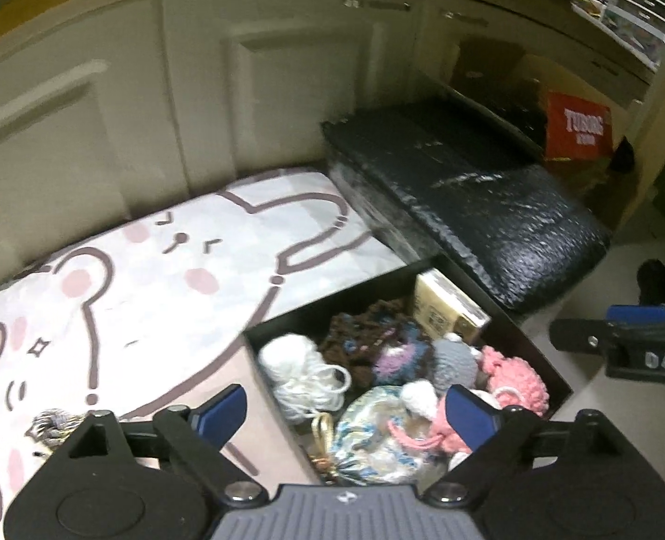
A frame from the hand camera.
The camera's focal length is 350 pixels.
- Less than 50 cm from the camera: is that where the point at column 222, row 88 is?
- yes
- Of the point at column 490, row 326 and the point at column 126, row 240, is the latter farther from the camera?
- yes
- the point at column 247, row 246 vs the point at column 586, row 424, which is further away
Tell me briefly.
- Looks like the point at column 247, row 246.
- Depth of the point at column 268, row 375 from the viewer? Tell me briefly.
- I'd say 24.4 cm.
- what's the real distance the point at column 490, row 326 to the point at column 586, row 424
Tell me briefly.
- About 22.6 cm, straight-line.
